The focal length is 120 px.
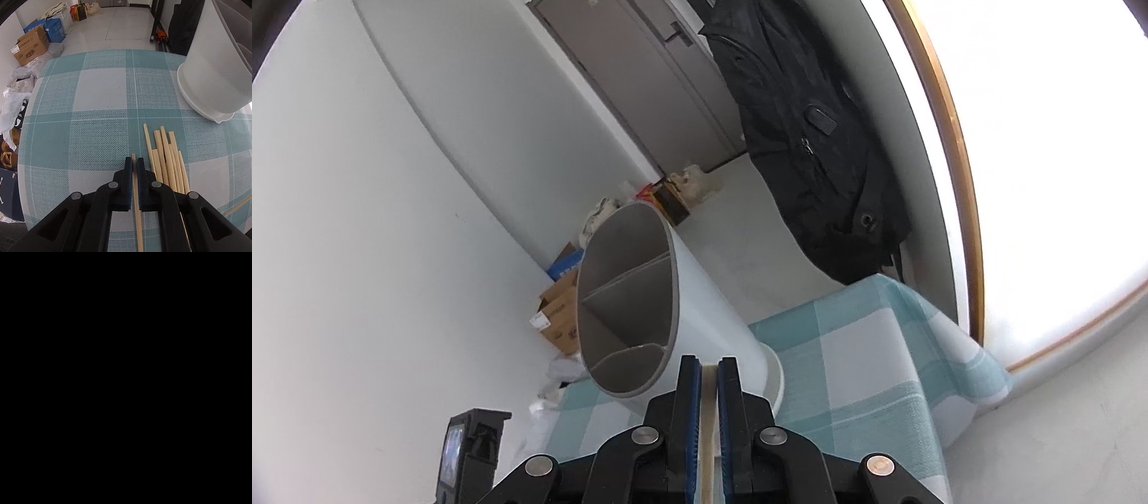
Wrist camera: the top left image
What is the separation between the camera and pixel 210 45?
70 mm

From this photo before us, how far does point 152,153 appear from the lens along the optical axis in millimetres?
126

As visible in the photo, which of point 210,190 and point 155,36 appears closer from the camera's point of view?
point 210,190

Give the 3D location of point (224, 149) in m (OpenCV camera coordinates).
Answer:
(0.143, 0.033, 0.129)

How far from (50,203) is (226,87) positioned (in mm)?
235

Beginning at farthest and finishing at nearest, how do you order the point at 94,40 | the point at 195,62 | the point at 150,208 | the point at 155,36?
the point at 94,40 > the point at 155,36 > the point at 195,62 > the point at 150,208

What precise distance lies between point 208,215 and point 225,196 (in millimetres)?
127

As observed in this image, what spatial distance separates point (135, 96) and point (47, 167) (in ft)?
0.475

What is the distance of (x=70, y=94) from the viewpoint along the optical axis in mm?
152

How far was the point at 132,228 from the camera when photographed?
0.098m

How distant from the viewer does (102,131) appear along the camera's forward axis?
136 millimetres

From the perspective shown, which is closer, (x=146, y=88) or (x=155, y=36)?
(x=146, y=88)

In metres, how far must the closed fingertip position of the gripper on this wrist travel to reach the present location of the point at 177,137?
0.062

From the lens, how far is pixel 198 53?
0.305 feet

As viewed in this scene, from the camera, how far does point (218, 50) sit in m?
0.064

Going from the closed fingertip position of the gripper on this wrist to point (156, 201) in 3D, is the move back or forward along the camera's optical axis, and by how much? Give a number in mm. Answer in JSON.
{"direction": "back", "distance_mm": 66}

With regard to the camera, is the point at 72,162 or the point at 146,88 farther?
the point at 146,88

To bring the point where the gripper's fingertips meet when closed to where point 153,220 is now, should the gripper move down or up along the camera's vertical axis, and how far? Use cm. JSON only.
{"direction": "down", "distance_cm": 6.5}

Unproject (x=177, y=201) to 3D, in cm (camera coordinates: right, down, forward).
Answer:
(3.3, 4.9, 6.1)

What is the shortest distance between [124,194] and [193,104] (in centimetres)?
13.2

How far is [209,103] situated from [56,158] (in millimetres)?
195

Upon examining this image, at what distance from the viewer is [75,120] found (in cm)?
13.9

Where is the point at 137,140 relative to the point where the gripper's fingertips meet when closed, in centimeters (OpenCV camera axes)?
(0.5, -2.6, 0.5)

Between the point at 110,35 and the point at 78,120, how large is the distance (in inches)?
43.37

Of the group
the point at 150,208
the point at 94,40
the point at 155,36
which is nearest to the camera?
the point at 150,208

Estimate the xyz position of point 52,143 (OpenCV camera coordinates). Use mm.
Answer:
(-93, 20, 129)

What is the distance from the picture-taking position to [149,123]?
0.461 ft
